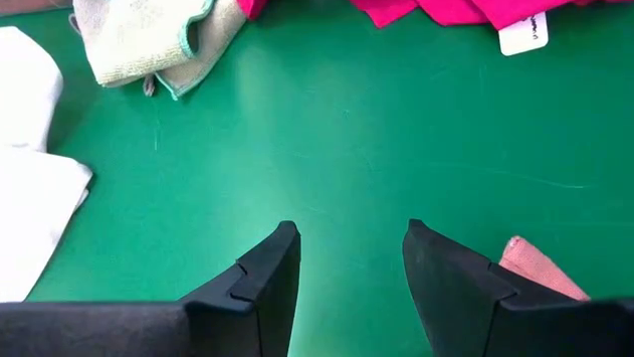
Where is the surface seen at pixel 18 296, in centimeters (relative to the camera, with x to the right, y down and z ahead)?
(-21.9, 8.6, 23.8)

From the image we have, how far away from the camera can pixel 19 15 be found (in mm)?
348

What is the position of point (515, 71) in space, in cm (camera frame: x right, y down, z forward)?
(15.1, -8.1, 24.4)

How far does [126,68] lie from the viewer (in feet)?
0.85

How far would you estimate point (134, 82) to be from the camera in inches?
11.58

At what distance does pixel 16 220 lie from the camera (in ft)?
0.80

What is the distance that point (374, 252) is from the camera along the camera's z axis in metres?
0.22

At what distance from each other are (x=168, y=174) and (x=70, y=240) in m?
0.09

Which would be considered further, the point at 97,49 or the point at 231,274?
the point at 97,49

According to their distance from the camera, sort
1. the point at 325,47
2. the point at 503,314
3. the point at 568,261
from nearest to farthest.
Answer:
the point at 503,314
the point at 568,261
the point at 325,47

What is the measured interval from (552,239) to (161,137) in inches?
11.81

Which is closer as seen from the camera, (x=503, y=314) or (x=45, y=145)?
(x=503, y=314)

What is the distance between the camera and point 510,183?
0.724 feet

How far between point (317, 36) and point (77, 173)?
0.23 m

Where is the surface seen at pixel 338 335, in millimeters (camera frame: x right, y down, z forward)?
(13, 100, 205)

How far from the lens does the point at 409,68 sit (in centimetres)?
25.9

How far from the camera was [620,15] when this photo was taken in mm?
247

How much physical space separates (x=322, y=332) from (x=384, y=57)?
21.2 cm

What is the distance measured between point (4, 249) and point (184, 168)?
14.1 cm

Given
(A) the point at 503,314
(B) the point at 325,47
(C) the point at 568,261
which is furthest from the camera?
(B) the point at 325,47

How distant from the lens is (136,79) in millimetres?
295

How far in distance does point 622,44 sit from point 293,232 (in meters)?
0.30

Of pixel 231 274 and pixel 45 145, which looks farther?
pixel 45 145
